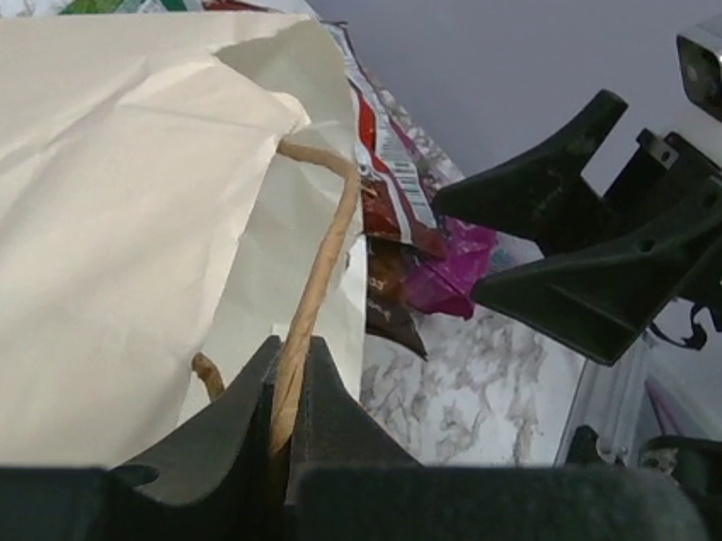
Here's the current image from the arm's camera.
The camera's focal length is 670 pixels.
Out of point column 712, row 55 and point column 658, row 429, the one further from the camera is point column 658, row 429.
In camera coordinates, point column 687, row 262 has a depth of thirty-one centimetres.
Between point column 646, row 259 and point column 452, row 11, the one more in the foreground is point column 646, row 259.
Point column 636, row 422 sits seventy-six centimetres from the camera.
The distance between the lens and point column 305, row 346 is thirteen centimetres.
